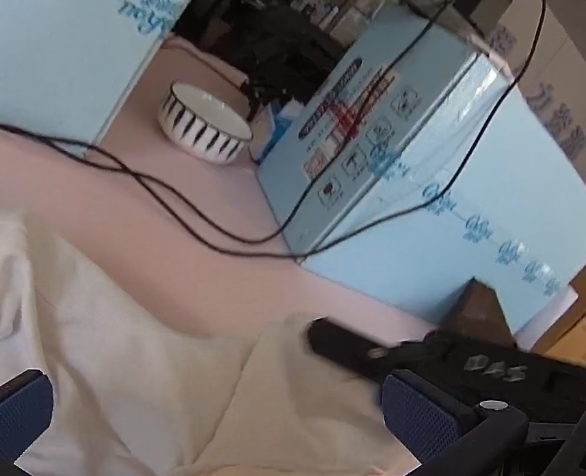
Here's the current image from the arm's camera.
Is it the case that the surface at (50, 39) is closer to the camera than the surface at (212, 253)? yes
What's the extra depth of the surface at (210, 18) beyond the surface at (139, 276)? Roughly is fine. Reply in plain English. Along the depth axis, the surface at (210, 18) lies beyond the surface at (139, 276) by 277 centimetres.
Seen from the camera, which is farther off, the surface at (558, 46) or the surface at (321, 149)? Reply in plain English. In terms of distance to the camera, between the surface at (558, 46) and the surface at (321, 149) the larger belongs to the surface at (558, 46).
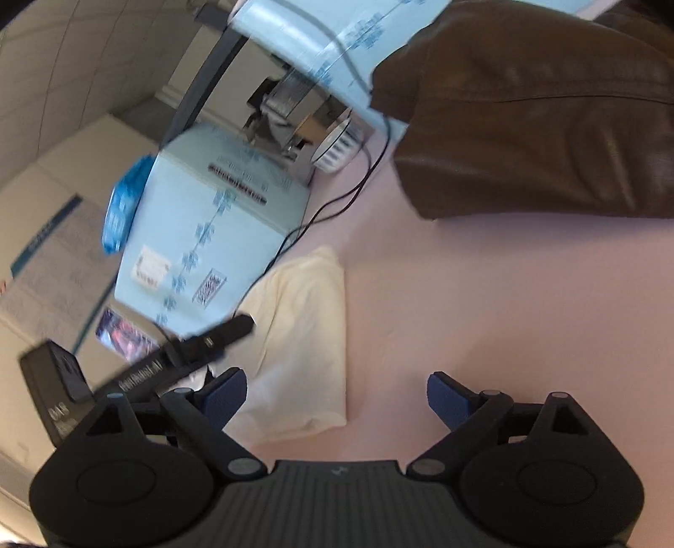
Is it the case that the surface at (315, 446) is closer to the camera than the surface at (132, 190)? yes
What's the extra depth of the surface at (85, 229) beyond the surface at (592, 400)? Roughly is fine. Reply in plain English. Along the depth axis, the surface at (85, 229) lies beyond the surface at (592, 400) by 170 centimetres.
Seen from the camera, which is farther off, the surface at (126, 354) or the surface at (344, 278)? Reply in plain English. In terms of distance to the camera, between the surface at (126, 354) and the surface at (344, 278) the larger belongs to the surface at (126, 354).
